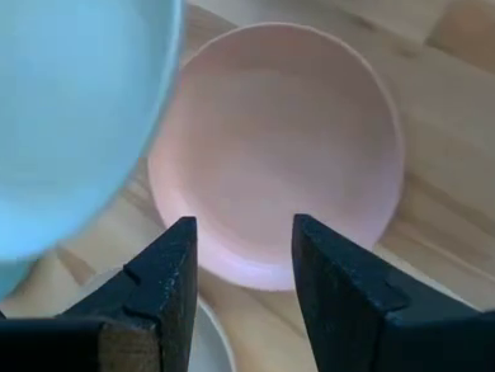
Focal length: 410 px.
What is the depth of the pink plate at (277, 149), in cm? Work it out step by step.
Real span ≈ 19.7 cm
Edge pixels: (234, 282), (328, 36)
Span in pixels = sqrt((328 - 234)^2 + (282 - 36)^2) = 263 px
Distance from the camera = focal length * real span / span in pixels = 410 * 19.7 / 263 = 30.7 cm
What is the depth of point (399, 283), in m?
0.069
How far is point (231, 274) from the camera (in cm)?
32.0
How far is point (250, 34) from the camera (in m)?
0.319
